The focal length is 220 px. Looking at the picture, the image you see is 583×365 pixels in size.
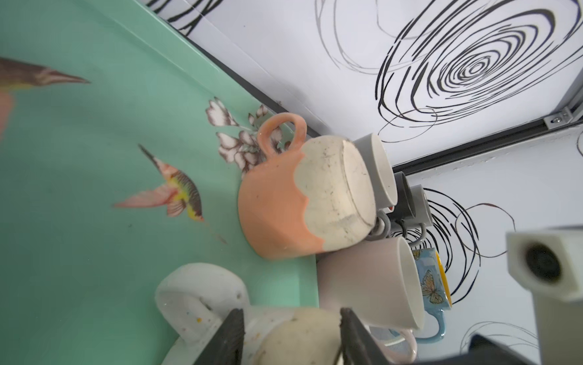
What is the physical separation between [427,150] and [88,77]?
2.197ft

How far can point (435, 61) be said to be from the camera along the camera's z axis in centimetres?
32.2

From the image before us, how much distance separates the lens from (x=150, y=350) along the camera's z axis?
114 mm

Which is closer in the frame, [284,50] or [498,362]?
[498,362]

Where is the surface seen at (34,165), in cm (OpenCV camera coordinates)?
(-11.6, -0.7, 10.0)

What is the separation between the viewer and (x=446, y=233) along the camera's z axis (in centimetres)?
59.3

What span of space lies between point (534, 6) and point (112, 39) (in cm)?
43.0

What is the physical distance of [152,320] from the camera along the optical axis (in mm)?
119

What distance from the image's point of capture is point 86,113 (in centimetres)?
12.2

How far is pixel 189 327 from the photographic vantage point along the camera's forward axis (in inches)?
4.19

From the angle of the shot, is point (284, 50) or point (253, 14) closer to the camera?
point (253, 14)

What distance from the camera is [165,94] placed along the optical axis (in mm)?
164

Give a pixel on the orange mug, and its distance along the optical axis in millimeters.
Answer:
(275,210), 164 millimeters

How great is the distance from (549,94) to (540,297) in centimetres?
51.0

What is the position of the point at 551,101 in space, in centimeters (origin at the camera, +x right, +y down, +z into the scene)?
(52.4, -15.3, 45.0)

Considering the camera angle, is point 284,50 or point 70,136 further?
point 284,50

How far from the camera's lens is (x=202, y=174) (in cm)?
17.1
